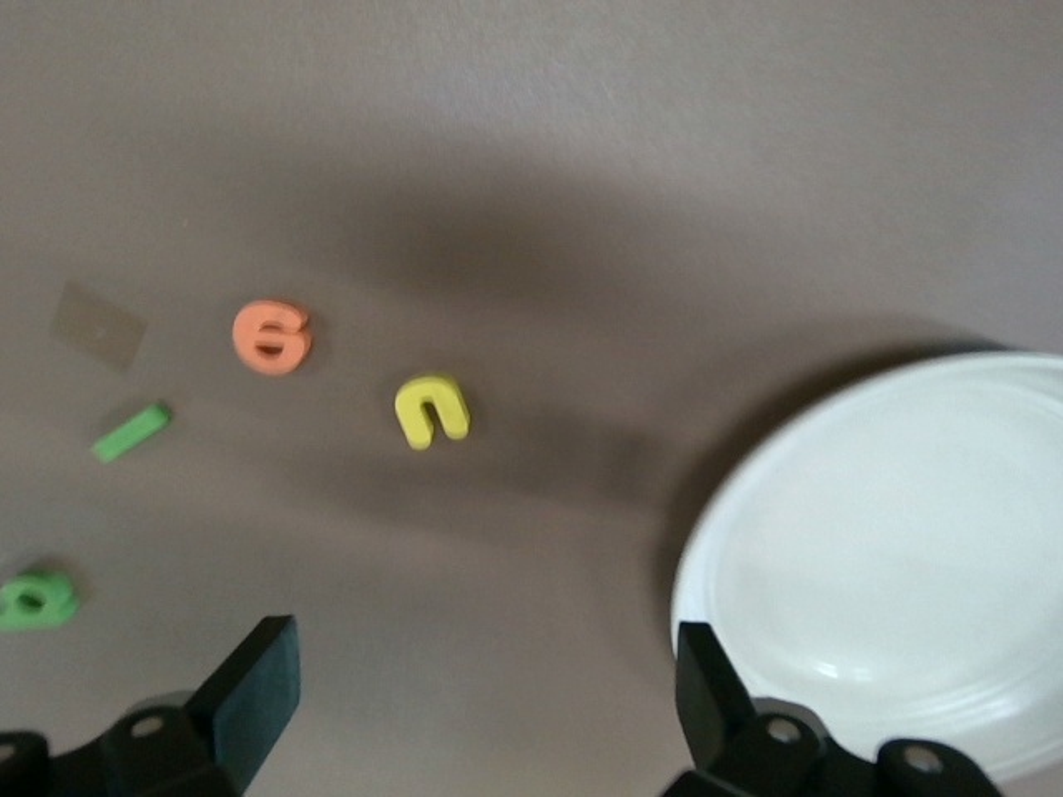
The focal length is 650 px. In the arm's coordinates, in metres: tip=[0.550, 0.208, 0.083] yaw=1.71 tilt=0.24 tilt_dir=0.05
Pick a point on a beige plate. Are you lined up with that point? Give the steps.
Beige plate: at (904, 548)
Going straight down, the gripper lands at: (510, 474)
Gap right in the image ≈ 0.157 m
Gap up in the image ≈ -0.031 m
Image right, in the arm's axes = (cos(yaw), sin(yaw)) = (cos(1.71), sin(1.71)) = (-0.139, 0.990)
Image up, in the arm's axes = (-sin(yaw), cos(yaw)) = (-0.990, -0.139)
Move = gap right × image right + gap up × image up = 0.157 × (-0.139, 0.990) + (-0.031) × (-0.990, -0.139) = (0.009, 0.160) m
New position = tip + move = (0.550, 0.208) + (0.009, 0.160) = (0.559, 0.368) m
Distance to move = √(0.009² + 0.160²) = 0.160 m
Lined up (within 0.02 m)? 0.160 ≥ 0.02, so no
